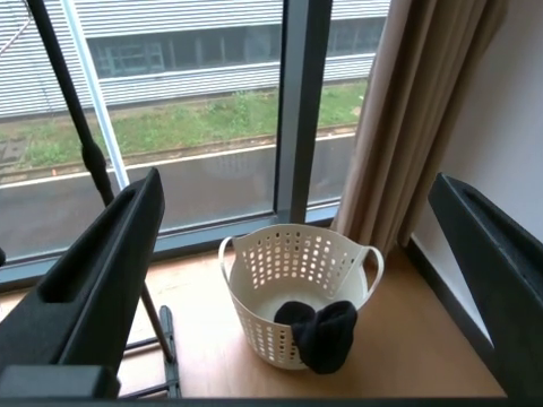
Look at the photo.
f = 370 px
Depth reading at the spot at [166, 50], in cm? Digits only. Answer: 104.9
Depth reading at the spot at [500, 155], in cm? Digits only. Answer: 102.9
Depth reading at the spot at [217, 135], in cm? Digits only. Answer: 129.5
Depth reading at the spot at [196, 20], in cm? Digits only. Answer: 102.0
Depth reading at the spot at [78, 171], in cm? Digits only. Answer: 122.2
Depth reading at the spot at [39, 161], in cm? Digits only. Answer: 115.5
